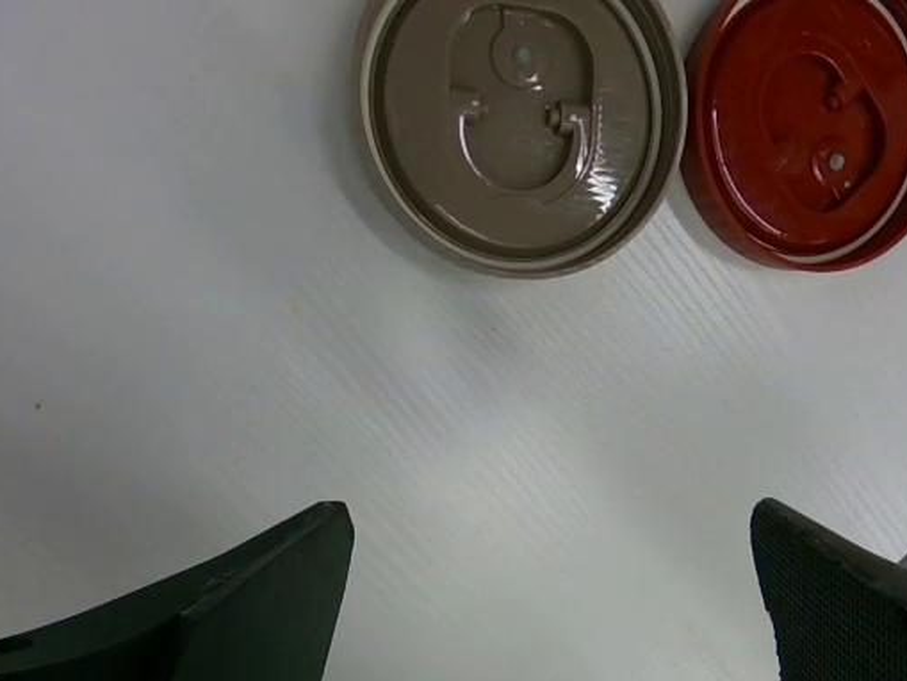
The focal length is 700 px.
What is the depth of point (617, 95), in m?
0.248
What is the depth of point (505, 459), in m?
0.272
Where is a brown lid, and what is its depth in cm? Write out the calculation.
Location: (524, 132)
Opposite edges: (367, 138), (681, 138)
Span in the image = 681 - 367 = 314 px
Actual span ≈ 11.0 cm
Distance from the camera = focal length · actual span / span in the image = 700 · 11.0 / 314 = 24.5 cm
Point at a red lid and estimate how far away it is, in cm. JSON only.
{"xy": [822, 98], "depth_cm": 27.3}
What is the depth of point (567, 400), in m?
0.274
